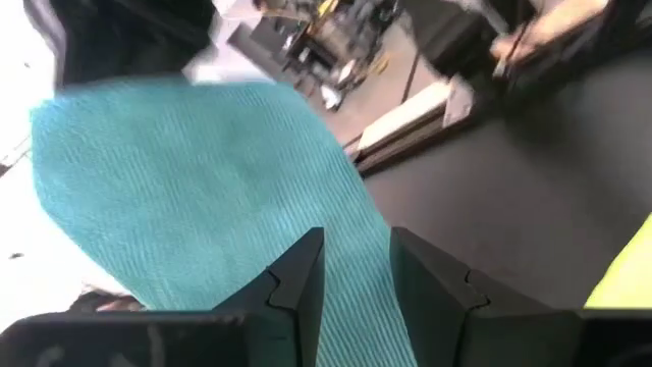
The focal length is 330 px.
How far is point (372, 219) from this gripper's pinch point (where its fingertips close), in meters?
0.014

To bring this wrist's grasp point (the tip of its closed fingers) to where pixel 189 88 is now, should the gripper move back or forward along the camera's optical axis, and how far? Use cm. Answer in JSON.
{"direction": "forward", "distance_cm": 2.3}

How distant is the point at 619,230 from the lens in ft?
0.870

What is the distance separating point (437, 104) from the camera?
590 mm

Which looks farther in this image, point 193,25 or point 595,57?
point 595,57

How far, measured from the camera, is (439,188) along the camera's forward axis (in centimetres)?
48.4

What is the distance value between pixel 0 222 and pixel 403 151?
316.8cm

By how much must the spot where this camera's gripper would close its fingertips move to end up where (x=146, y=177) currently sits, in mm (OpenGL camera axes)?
(-76, 22, -9)

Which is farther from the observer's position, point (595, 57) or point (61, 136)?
point (595, 57)

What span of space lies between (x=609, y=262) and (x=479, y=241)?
0.127 m

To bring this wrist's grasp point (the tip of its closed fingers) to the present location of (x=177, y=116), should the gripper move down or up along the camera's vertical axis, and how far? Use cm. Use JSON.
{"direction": "up", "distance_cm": 4.6}

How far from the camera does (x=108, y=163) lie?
118mm

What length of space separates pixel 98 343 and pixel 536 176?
411mm

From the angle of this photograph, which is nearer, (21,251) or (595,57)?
(595,57)

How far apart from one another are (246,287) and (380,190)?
1.883ft

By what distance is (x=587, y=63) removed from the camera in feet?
1.235

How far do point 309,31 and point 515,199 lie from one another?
181.50 inches

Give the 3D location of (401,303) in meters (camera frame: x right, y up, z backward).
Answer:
(0.021, -0.033, -0.094)

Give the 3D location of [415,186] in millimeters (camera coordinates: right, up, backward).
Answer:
(141, 1, -537)

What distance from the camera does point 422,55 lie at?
0.444 m

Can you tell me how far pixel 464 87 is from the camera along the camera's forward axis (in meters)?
0.543

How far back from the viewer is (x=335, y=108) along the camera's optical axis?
442.7 cm

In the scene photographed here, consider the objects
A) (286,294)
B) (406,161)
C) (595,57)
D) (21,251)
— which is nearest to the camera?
(286,294)

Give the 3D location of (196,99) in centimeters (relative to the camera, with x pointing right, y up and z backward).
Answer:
(-5.3, 3.5, -13.1)

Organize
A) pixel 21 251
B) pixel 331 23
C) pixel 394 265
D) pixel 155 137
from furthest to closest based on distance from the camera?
pixel 331 23
pixel 21 251
pixel 155 137
pixel 394 265

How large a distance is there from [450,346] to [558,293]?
27.8 centimetres

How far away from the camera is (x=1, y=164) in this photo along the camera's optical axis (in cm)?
243.3
